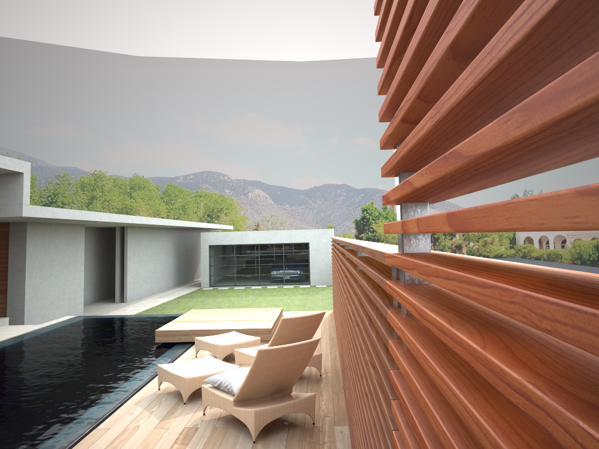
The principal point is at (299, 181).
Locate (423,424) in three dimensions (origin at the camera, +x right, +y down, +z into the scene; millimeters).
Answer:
(259, 508, 1081)

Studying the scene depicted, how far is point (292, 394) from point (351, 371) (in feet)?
4.21

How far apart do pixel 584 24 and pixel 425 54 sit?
1.89 feet

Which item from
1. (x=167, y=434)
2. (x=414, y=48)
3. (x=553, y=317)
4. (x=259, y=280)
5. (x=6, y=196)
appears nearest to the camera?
(x=553, y=317)

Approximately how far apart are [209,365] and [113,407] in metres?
1.15

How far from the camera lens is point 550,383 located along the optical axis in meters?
0.47

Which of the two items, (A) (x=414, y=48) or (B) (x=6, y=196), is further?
(B) (x=6, y=196)

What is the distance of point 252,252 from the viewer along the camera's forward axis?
86.4ft

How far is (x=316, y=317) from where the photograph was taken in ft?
21.4

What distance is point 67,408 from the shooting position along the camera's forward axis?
5.64m

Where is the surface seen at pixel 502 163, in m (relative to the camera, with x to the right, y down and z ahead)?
(0.26, -0.02, 0.66)

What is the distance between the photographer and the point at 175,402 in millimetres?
5704

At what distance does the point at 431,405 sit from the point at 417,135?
0.49 m

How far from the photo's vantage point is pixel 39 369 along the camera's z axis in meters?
7.37

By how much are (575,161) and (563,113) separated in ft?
0.99

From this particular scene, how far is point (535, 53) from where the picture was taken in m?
0.50

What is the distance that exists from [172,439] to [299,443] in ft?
3.78

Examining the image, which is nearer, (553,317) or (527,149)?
(553,317)

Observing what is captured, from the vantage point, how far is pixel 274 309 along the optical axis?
36.2ft

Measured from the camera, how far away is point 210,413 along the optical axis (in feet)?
17.4

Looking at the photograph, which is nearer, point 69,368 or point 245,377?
point 245,377

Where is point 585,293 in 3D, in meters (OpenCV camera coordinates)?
(0.25, 0.10, 0.45)

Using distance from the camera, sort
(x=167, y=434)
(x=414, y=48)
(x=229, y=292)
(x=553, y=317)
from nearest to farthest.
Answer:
(x=553, y=317) → (x=414, y=48) → (x=167, y=434) → (x=229, y=292)
